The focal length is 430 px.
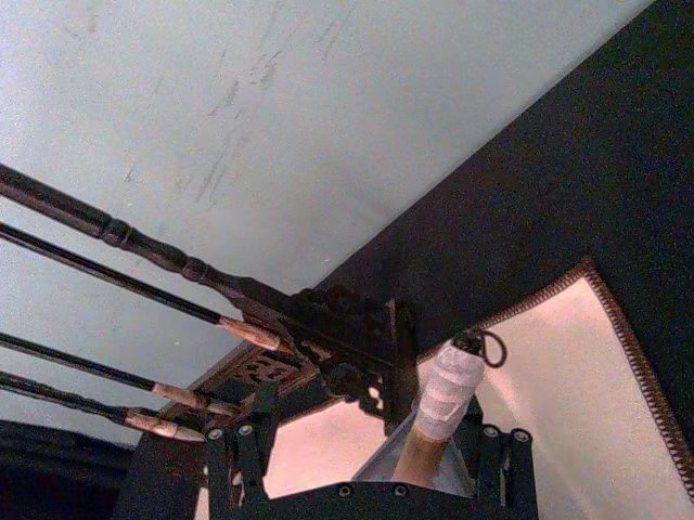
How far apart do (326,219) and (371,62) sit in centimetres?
16.0

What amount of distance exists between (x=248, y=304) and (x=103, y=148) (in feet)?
0.77

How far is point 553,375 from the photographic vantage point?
211 millimetres

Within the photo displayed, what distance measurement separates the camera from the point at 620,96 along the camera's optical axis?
0.830 ft

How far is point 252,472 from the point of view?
0.12 metres

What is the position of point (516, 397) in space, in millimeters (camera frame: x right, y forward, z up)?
(90, 223, -72)

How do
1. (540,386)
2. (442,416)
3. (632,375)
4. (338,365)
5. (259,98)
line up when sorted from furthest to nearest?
(259,98), (338,365), (540,386), (632,375), (442,416)

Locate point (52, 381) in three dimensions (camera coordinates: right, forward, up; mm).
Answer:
(-513, 743, -214)

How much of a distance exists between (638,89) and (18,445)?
3.836ft

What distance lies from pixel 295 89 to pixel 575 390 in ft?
0.88

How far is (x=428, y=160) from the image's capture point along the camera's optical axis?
364 mm

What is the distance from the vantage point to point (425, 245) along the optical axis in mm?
351

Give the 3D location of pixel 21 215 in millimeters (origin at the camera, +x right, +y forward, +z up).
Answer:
(-330, 431, 46)

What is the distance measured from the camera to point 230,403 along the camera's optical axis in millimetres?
344

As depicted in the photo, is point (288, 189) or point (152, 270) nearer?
point (288, 189)

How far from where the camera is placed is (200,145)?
361mm

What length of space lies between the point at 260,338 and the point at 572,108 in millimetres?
249

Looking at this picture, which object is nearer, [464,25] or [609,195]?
[609,195]

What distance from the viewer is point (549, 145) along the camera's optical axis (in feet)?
0.93

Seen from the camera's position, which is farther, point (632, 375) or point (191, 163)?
point (191, 163)

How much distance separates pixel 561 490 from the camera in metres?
0.19

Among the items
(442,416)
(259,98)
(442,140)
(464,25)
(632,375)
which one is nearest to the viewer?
(442,416)

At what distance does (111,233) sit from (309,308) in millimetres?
114
